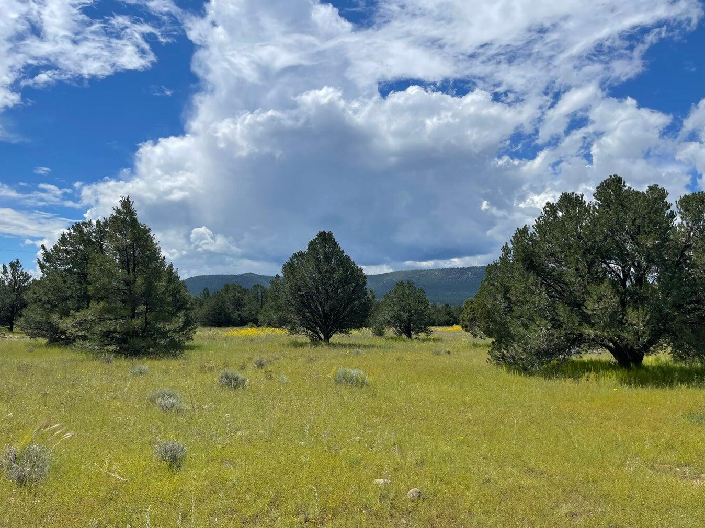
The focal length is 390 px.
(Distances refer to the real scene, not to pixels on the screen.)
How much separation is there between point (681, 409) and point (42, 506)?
1386 cm

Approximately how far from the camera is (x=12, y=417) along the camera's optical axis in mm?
8454

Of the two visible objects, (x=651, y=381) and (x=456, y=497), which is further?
(x=651, y=381)

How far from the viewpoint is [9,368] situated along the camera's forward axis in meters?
15.6

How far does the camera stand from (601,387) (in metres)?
13.0

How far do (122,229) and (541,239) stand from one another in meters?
22.2

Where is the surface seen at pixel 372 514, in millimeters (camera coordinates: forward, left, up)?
(5303, -264, -3378)

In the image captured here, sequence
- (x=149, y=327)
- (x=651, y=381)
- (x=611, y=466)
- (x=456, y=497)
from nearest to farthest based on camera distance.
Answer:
(x=456, y=497)
(x=611, y=466)
(x=651, y=381)
(x=149, y=327)

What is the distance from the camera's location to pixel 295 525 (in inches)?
194

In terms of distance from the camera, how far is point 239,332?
50569mm

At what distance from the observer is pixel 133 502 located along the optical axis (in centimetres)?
529

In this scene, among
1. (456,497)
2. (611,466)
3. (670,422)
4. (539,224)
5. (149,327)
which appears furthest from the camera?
(149,327)

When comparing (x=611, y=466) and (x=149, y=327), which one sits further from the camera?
(x=149, y=327)

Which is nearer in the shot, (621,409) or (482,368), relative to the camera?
(621,409)

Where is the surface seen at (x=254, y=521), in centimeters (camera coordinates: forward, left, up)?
(505, 126, -332)

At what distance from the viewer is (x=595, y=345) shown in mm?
15550

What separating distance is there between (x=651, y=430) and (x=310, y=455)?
777 cm

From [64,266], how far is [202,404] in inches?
929

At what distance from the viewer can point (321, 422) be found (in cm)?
893

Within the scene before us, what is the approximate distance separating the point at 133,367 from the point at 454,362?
14.7m

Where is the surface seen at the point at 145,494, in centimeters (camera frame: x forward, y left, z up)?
(548, 289, -322)

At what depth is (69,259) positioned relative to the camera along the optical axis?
2711 cm

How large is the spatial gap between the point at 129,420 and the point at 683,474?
10.7 metres
